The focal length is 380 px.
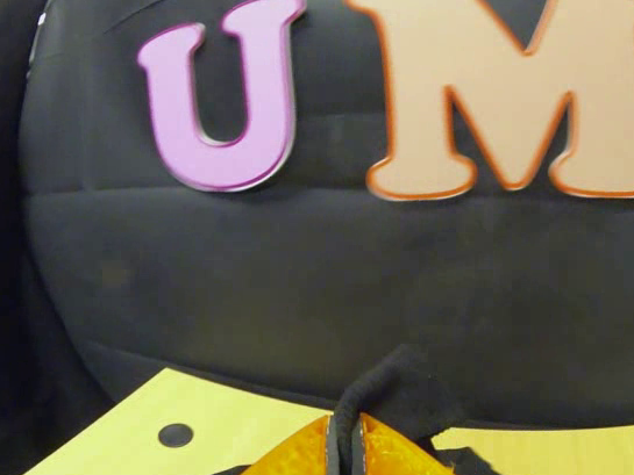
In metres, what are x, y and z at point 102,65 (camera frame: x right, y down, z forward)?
(-0.417, -0.395, 0.595)

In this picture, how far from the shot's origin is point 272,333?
566 mm

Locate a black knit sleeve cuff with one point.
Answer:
(401, 390)

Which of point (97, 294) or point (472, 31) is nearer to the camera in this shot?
point (472, 31)

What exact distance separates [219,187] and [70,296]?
1.813 feet

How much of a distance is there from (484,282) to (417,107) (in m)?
0.249

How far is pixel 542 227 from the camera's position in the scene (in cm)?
38.7

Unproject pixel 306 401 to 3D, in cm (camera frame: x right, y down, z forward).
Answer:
(-1.8, 29.2, 55.7)

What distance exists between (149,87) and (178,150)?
15.2 centimetres

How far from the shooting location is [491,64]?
364mm

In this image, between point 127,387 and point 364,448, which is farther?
point 127,387

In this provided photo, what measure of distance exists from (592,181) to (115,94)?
0.757m

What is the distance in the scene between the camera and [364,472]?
3.50 inches

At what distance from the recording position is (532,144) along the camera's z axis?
14.60 inches

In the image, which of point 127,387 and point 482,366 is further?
point 127,387

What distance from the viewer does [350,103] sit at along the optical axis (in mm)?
444

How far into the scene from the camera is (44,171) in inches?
27.67

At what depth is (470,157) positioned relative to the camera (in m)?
0.405
